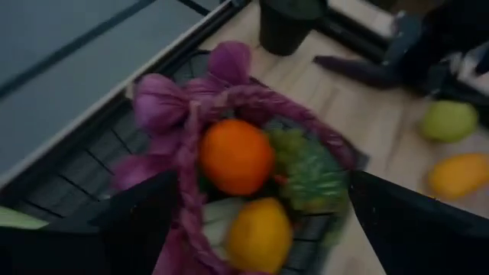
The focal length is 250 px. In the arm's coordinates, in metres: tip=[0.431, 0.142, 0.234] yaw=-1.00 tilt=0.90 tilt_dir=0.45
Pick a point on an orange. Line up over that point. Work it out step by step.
Orange: pixel (237, 151)
Where the gripper would land: (234, 238)
Gap right in the image ≈ -0.006 m
Gap up in the image ≈ 0.060 m
Image right, in the arm's axes = (cos(yaw), sin(yaw)) = (cos(-1.00), sin(-1.00)) = (0.540, -0.841)
Image up, in the arm's axes = (-sin(yaw), cos(yaw)) = (0.841, 0.540)
Move = gap right * image right + gap up * image up = -0.006 * (0.540, -0.841) + 0.060 * (0.841, 0.540) = (0.047, 0.037) m
Goal = tip + move = (0.431, 0.142) + (0.047, 0.037) = (0.478, 0.179) m
Distance to move = sqrt(0.047^2 + 0.037^2) = 0.060 m
Lined up before the move (within 0.02 m)? 0.060 >= 0.02, so no
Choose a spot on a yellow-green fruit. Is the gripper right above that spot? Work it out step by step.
Yellow-green fruit: pixel (448, 123)
Where the gripper would land: (234, 238)
Gap right in the image ≈ 0.357 m
Gap up in the image ≈ 0.196 m
Image right, in the arm's axes = (cos(yaw), sin(yaw)) = (cos(-1.00), sin(-1.00)) = (0.540, -0.841)
Image up, in the arm's axes = (-sin(yaw), cos(yaw)) = (0.841, 0.540)
Move = gap right * image right + gap up * image up = 0.357 * (0.540, -0.841) + 0.196 * (0.841, 0.540) = (0.358, -0.194) m
Goal = tip + move = (0.431, 0.142) + (0.358, -0.194) = (0.789, -0.052) m
Distance to move = sqrt(0.358^2 + (-0.194)^2) = 0.407 m
Lined up (within 0.02 m)? 0.407 >= 0.02, so no
